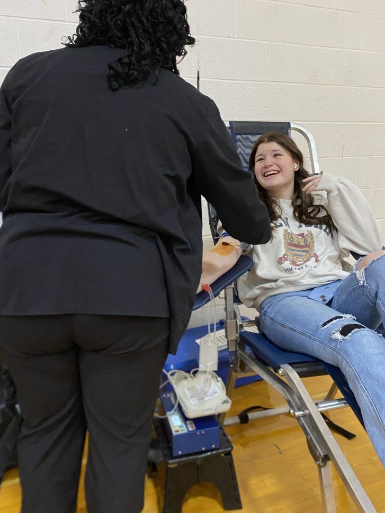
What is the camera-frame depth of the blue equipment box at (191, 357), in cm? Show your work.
Edges: (167, 357), (260, 379)
Actual size parallel to the image plane ≈ 39.2 cm
Size in pixels = √((260 − 167)² + (379 − 357)²) = 96 px
Focal length ≈ 440 px
Depth = focal length × actual size ÷ size in pixels = 440 × 39.2 ÷ 96 = 179.7 cm
